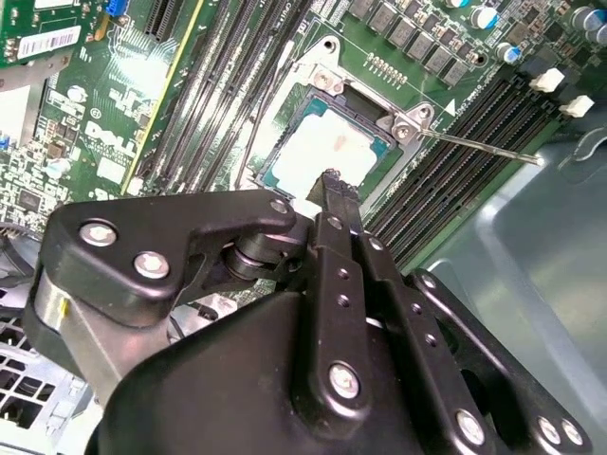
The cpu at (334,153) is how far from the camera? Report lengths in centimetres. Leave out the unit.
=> 18.8
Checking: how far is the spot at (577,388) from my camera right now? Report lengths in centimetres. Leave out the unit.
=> 12.9
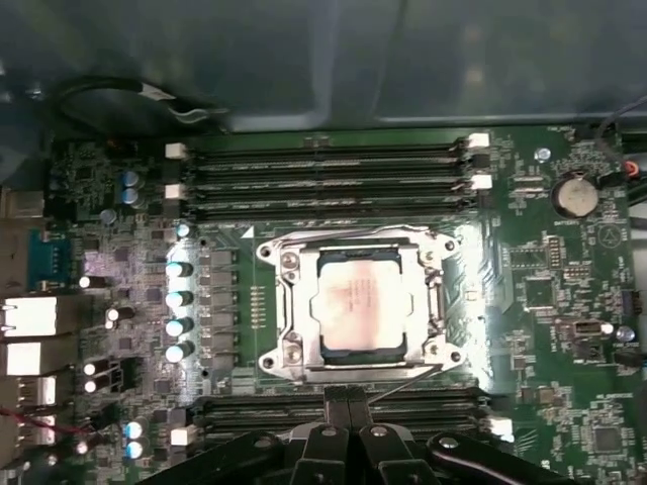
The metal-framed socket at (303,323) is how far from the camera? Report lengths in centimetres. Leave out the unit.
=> 19.6
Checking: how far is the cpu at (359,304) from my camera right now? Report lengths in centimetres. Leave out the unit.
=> 19.5
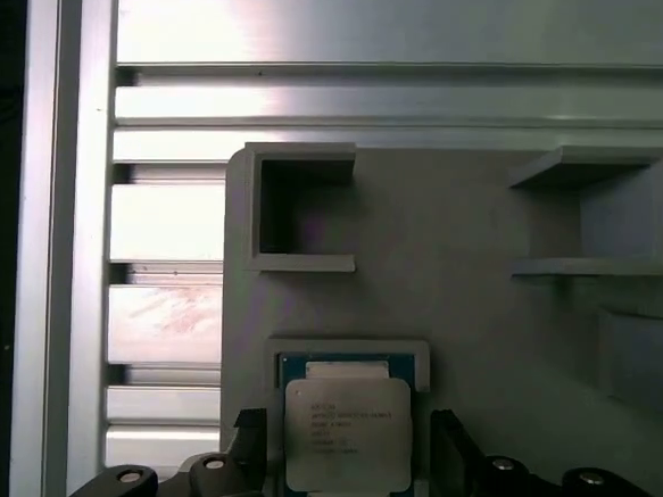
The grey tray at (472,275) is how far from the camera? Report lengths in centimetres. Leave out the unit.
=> 17.1
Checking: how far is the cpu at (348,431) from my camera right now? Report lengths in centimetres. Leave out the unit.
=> 15.2
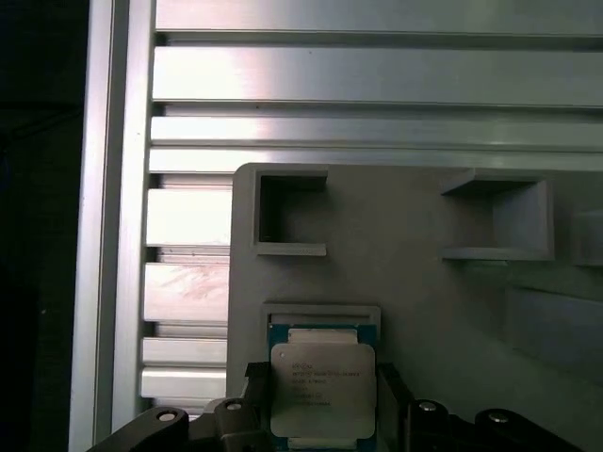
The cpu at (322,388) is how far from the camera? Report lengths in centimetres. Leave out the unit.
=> 14.9
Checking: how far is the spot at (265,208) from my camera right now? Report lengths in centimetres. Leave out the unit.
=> 16.8
